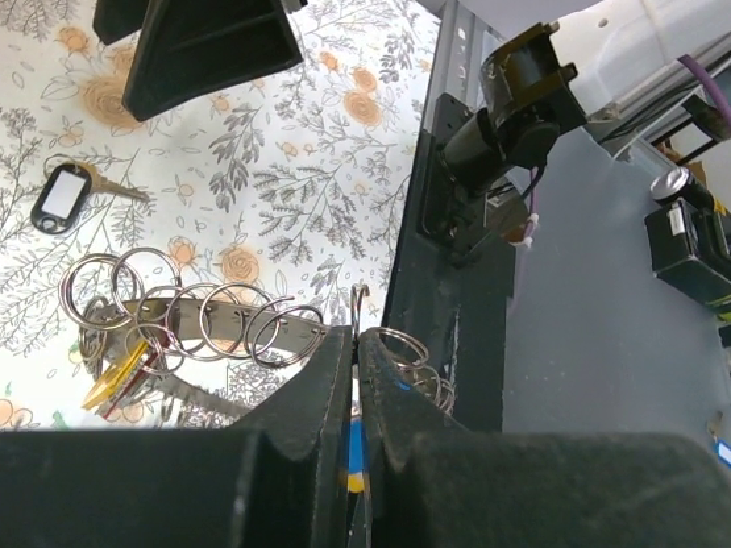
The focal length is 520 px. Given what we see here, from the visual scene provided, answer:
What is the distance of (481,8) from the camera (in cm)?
67.7

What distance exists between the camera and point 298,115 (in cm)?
44.0

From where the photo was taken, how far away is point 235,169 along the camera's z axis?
0.382m

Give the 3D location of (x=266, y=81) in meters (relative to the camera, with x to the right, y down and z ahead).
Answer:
(-0.084, -0.164, 0.438)

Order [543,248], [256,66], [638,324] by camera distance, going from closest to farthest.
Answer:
[256,66]
[543,248]
[638,324]

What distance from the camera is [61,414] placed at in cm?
26.0

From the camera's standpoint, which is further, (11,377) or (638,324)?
(638,324)

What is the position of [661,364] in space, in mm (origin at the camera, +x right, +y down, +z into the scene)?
(336, 102, 583)

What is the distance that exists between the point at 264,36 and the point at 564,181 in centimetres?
50.3

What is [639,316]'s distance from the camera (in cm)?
59.8

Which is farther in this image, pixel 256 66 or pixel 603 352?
pixel 603 352

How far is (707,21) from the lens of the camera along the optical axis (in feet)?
1.156

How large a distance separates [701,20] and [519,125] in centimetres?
13.5

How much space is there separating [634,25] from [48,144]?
0.403 metres

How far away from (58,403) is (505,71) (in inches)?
15.31

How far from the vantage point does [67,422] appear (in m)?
0.260

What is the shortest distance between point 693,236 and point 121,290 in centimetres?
65.3

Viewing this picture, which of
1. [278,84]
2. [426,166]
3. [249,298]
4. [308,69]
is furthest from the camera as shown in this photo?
[426,166]

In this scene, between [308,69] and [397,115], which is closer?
[308,69]

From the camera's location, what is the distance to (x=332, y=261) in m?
0.394

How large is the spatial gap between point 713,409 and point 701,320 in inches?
4.98

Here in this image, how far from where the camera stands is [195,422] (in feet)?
0.961

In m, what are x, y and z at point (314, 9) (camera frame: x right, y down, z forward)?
(-0.051, -0.263, 0.513)
